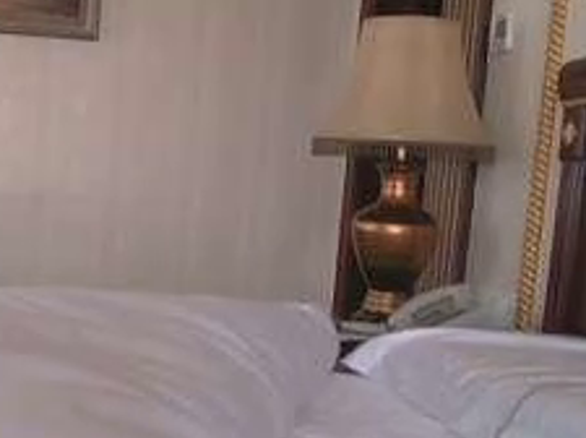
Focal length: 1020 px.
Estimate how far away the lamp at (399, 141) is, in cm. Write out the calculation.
True size ~ 59.0 cm
Edges: (369, 19), (429, 257)
Size in the image = sqrt((429 - 369)**2 + (257 - 19)**2) = 245 px
Distance = focal length * true size / size in the image = 1020 * 59.0 / 245 = 245.6 cm
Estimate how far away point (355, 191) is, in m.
3.662
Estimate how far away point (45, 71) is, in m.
3.633
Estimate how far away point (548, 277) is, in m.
2.021
